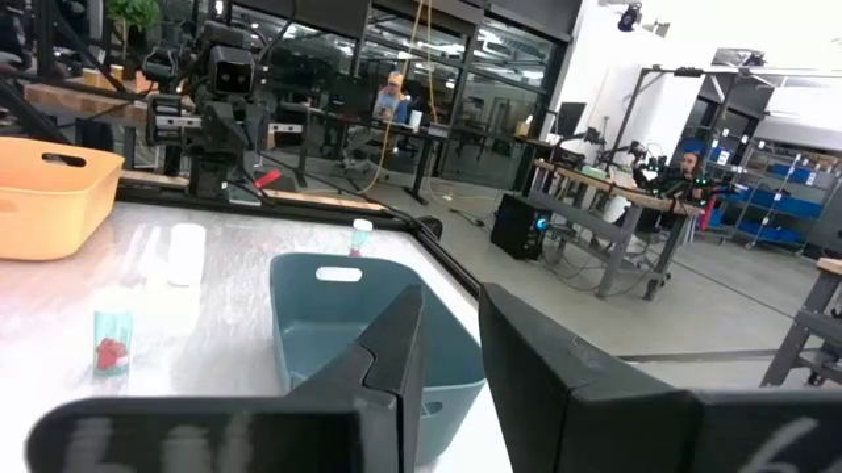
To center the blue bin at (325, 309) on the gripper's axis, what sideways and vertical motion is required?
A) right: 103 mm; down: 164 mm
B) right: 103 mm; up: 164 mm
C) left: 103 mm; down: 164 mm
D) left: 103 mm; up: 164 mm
C

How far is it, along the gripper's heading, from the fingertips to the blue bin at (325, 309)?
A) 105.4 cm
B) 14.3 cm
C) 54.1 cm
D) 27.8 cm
D

